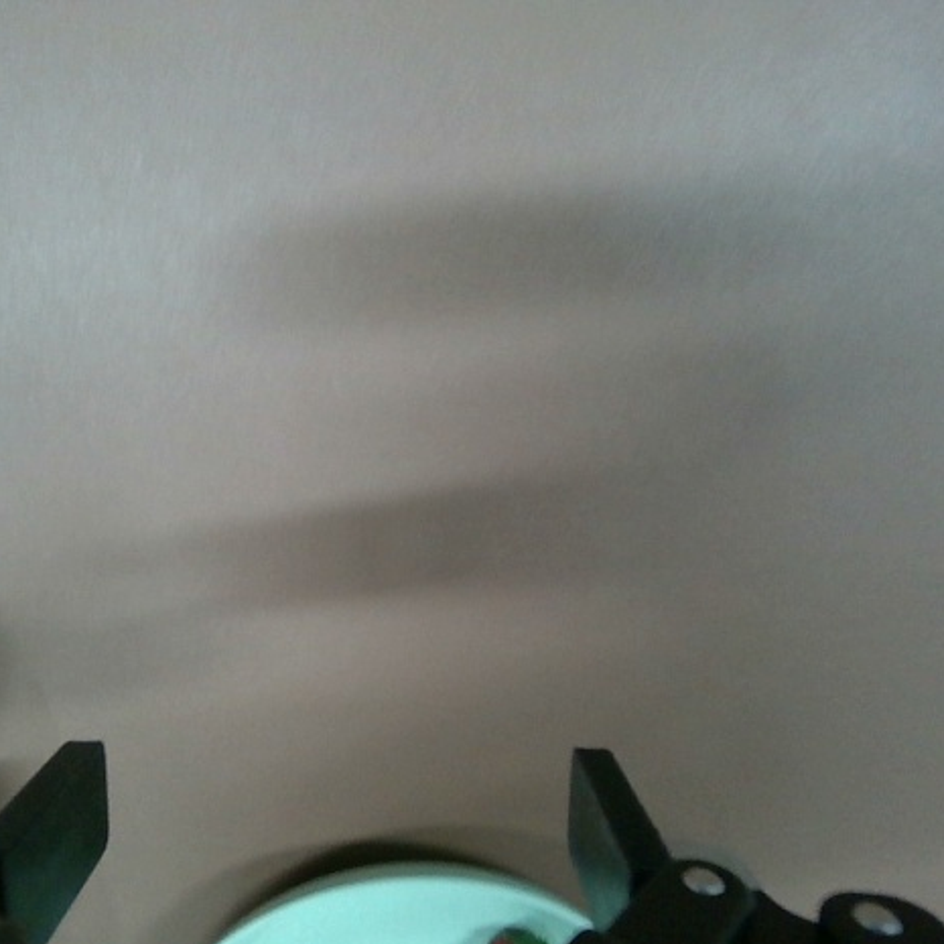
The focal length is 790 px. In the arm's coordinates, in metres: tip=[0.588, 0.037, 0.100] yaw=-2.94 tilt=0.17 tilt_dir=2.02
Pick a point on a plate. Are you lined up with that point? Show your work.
Plate: at (366, 940)
Spot straight below the gripper: (345, 600)
Offset right in the picture ≈ 0.003 m
Offset up in the picture ≈ -0.144 m
Picture right, in the arm's axes = (cos(yaw), sin(yaw)) = (cos(-2.94), sin(-2.94)) = (-0.980, -0.200)
Picture up, in the arm's axes = (-sin(yaw), cos(yaw)) = (0.200, -0.980)
Move = offset right × picture right + offset up × picture up = 0.003 × (-0.980, -0.200) + (-0.144) × (0.200, -0.980) = (-0.032, 0.141) m
Target = tip + move = (0.588, 0.037) + (-0.032, 0.141) = (0.556, 0.178) m
Distance to move = √((-0.032)² + 0.141²) = 0.145 m
Lined up (within 0.02 m)? 0.145 ≥ 0.02, so no
